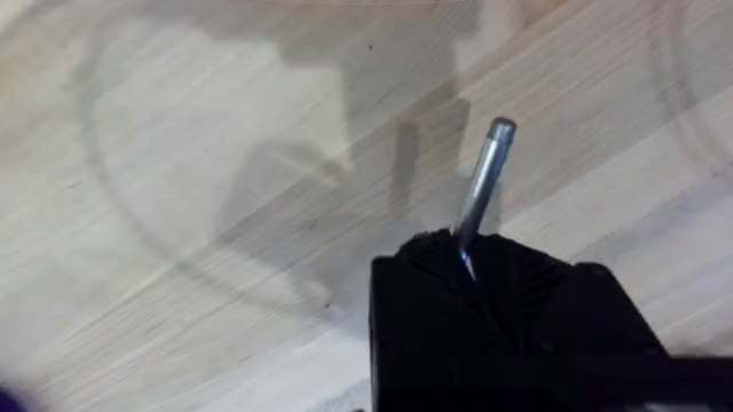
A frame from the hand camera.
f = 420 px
### what is distance of point [730, 295] to the camera
Reply in plain English.
As far as I can tell, point [730, 295] is 28.4 cm from the camera.

### How far is point [711, 226] from me, looking through this camera? Reply in plain English.
Point [711, 226] has a depth from the camera of 26.5 cm.

### camera to point [118, 118] distance pls
Reply in plain English.
The camera is separated from point [118, 118] by 21.5 cm.

### How far back from the lens is point [408, 232]? Reply in plain English.
In camera coordinates, point [408, 232] has a depth of 25.0 cm.

